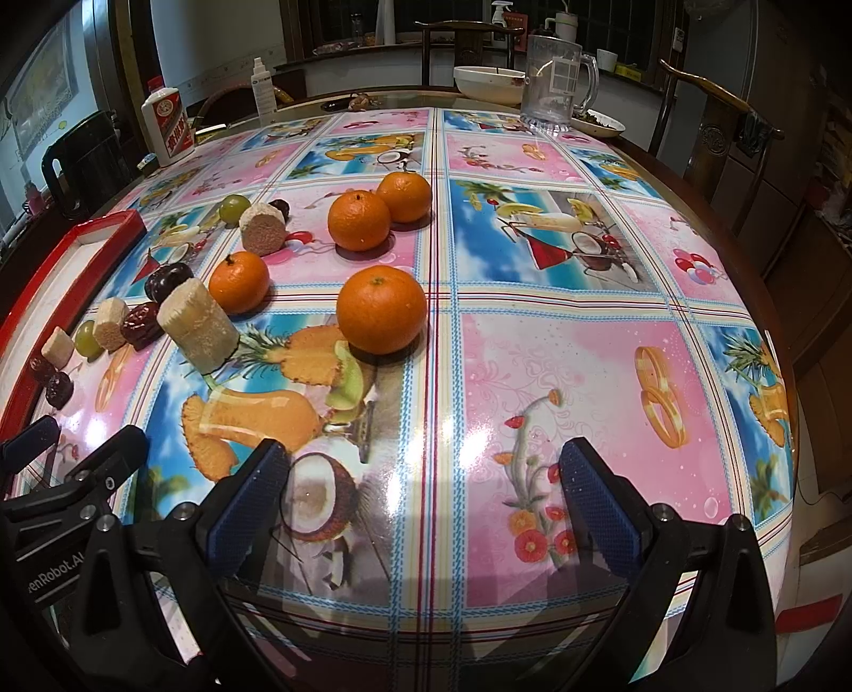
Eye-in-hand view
How much is the width of one of the oranges? Use a full sentence.
From the image, the width of one of the oranges is estimated at 3.6 cm.
